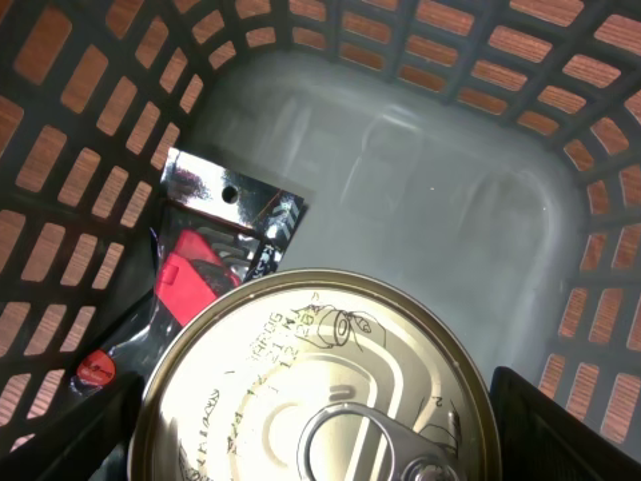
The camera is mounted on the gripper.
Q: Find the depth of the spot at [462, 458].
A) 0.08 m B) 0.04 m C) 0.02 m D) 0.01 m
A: A)
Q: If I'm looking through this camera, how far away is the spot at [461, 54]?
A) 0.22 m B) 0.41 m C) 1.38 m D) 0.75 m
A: A)
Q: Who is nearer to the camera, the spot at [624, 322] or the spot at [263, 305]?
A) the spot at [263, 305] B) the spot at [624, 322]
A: A)
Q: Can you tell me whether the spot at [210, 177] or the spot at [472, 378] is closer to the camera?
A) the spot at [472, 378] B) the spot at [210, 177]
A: A)
